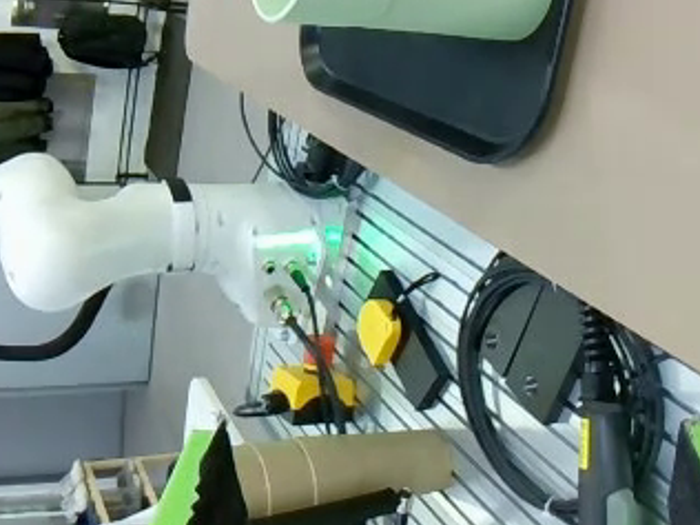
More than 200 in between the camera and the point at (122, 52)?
No.
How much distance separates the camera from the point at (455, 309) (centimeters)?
It's roughly 77.5 cm from the lens.
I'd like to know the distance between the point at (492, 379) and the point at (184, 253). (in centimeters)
Straight line: 41.1 cm.
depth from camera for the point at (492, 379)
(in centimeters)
About 72.3 cm.
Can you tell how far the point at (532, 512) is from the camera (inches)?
26.8 in.
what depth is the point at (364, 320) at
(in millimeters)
Maybe 867 mm.
